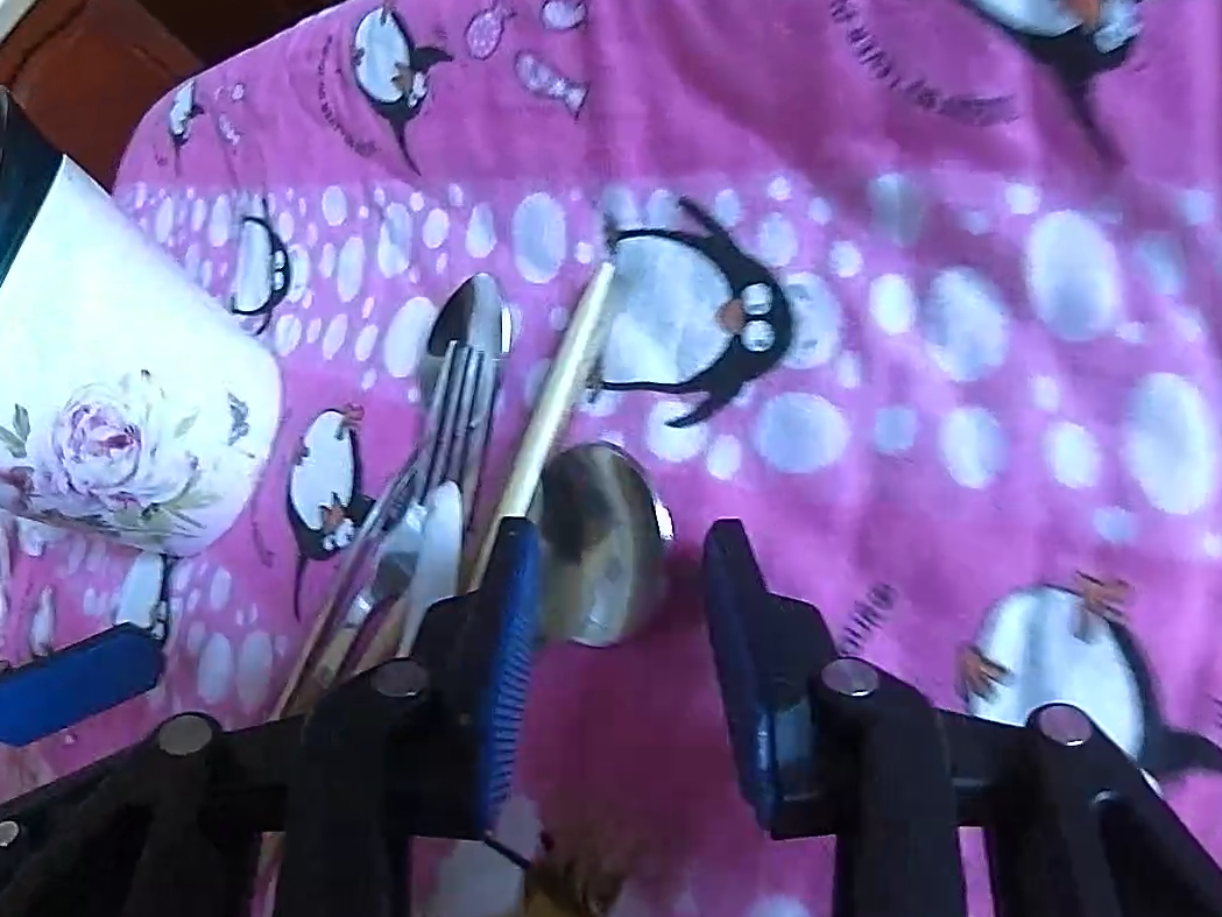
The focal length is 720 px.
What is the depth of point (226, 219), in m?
0.292
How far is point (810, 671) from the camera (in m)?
0.083
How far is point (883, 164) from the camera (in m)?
0.137
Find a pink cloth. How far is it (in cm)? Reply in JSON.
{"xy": [1065, 219], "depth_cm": 11.6}
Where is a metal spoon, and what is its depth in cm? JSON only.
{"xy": [606, 529], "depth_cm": 13.9}
